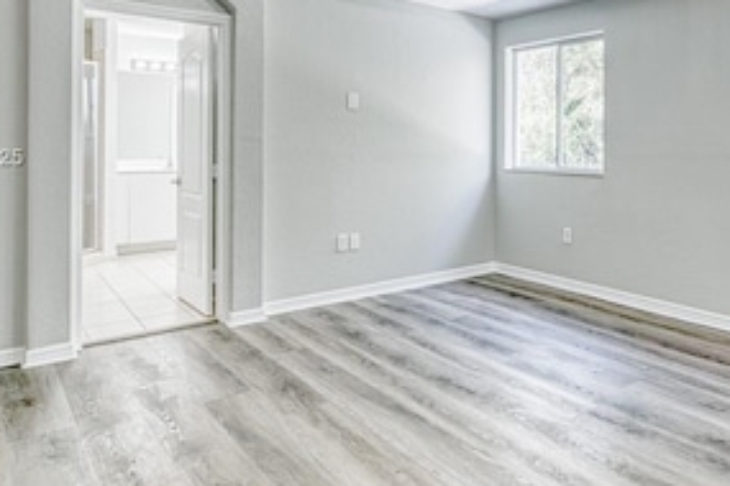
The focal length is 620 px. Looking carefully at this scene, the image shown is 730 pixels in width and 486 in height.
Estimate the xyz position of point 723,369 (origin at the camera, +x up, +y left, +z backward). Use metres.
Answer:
(-0.68, -1.91, -3.06)

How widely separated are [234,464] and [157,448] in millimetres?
361

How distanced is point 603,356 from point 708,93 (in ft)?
6.04

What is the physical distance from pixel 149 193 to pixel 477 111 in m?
3.94

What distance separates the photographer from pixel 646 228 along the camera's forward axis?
413cm

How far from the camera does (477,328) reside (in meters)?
4.05

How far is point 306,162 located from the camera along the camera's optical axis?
466cm

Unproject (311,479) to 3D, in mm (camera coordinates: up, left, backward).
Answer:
(-828, 144, -2479)

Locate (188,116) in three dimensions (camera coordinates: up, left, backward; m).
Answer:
(0.95, 1.18, -4.81)

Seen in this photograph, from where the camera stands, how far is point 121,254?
24.2 feet

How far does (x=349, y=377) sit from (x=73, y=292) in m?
1.67

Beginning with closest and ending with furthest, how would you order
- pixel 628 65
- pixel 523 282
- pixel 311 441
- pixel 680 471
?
pixel 680 471, pixel 311 441, pixel 628 65, pixel 523 282

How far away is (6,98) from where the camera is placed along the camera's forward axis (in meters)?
3.78

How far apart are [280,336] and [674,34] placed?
3246 millimetres

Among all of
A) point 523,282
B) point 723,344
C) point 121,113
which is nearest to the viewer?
point 723,344

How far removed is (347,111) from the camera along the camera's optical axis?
4.75 m

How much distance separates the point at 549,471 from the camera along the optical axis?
2.34 metres

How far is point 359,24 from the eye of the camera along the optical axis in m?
4.68

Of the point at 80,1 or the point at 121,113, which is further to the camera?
the point at 121,113

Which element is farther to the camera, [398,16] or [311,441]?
[398,16]

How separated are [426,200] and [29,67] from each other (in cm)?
276

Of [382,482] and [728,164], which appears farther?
[728,164]

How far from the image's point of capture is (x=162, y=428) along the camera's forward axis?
301 centimetres
